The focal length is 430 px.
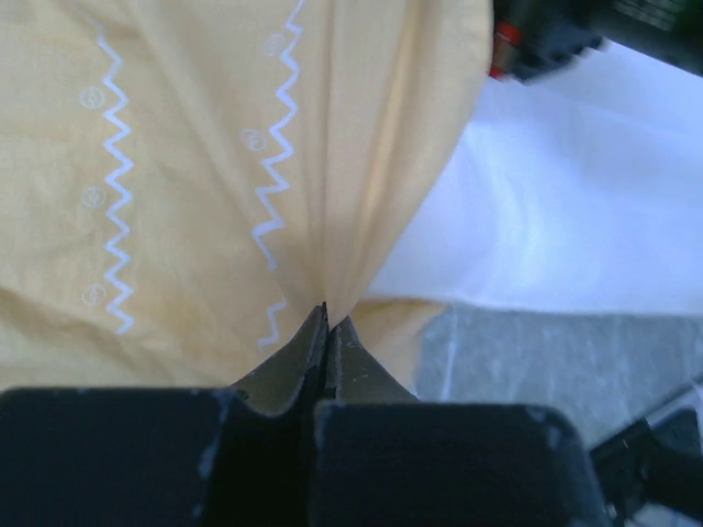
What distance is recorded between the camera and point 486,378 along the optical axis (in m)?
0.36

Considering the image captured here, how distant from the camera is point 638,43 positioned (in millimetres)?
150

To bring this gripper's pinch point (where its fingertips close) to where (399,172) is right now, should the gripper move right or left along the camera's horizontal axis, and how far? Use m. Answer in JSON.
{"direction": "right", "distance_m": 0.030}

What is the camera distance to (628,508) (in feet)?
1.44

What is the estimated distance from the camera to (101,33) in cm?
19.5

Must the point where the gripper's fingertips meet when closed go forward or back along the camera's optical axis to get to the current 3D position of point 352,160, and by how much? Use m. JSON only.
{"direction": "forward", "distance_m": 0.053}

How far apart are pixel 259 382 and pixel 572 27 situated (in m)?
0.17

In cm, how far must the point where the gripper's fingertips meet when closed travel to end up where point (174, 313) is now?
8.8

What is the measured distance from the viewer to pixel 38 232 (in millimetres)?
187

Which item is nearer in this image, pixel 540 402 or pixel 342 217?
pixel 342 217

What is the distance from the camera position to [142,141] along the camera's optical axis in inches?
7.88

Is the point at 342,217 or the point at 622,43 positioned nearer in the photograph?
the point at 622,43

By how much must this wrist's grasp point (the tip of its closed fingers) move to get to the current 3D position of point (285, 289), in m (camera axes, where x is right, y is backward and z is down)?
(-0.025, -0.053, -0.007)

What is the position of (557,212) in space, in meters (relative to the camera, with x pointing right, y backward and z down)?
(0.133, -0.274, -0.035)

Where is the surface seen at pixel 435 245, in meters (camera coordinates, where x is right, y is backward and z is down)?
(0.048, -0.240, -0.012)

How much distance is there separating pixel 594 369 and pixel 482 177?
0.959 feet

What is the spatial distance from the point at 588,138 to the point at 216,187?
246 millimetres

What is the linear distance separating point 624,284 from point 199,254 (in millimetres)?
300

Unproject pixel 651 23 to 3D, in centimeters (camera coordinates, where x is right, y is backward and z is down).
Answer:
(10.0, -14.2, -8.1)

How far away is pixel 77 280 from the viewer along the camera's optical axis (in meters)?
0.19

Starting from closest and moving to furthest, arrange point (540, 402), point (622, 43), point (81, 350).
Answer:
point (622, 43) → point (81, 350) → point (540, 402)

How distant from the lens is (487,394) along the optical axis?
36.6 cm

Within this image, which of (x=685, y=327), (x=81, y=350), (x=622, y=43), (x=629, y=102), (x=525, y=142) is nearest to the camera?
(x=622, y=43)

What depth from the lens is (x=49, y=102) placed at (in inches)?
7.60

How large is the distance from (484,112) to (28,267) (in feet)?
0.80

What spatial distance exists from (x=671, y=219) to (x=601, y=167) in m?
0.09

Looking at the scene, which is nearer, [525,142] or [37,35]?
[37,35]
